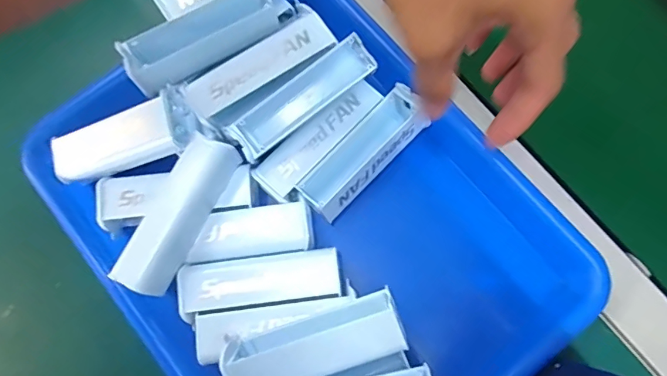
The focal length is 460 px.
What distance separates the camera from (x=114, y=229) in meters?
0.314

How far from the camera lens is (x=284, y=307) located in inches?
11.15

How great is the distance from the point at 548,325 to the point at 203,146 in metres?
0.239

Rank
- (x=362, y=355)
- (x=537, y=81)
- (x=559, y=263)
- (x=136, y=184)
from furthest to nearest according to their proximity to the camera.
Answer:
(x=136, y=184)
(x=559, y=263)
(x=362, y=355)
(x=537, y=81)

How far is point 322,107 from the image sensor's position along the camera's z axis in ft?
1.031

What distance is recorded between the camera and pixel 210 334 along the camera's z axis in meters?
0.285

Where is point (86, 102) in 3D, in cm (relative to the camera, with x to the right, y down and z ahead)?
(-17.2, -5.9, 33.3)

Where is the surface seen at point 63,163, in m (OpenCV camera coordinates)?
(-0.182, -0.016, 0.321)

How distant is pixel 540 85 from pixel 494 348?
0.531 feet

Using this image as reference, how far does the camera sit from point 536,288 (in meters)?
0.288

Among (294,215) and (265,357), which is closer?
(265,357)

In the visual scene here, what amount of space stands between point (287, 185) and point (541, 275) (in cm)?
17.5

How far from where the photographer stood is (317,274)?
287 millimetres

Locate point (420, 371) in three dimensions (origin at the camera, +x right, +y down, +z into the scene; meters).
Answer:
(0.050, 0.105, 0.256)

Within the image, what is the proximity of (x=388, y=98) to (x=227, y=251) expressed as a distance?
147 mm

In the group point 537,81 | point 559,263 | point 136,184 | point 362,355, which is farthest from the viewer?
point 136,184

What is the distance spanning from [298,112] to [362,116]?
4.4 centimetres

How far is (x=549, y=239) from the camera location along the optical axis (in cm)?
29.1

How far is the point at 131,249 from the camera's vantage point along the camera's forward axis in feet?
0.900

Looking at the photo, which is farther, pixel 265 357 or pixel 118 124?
pixel 118 124

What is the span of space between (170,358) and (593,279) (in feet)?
0.876

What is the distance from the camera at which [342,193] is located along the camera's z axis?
299 millimetres
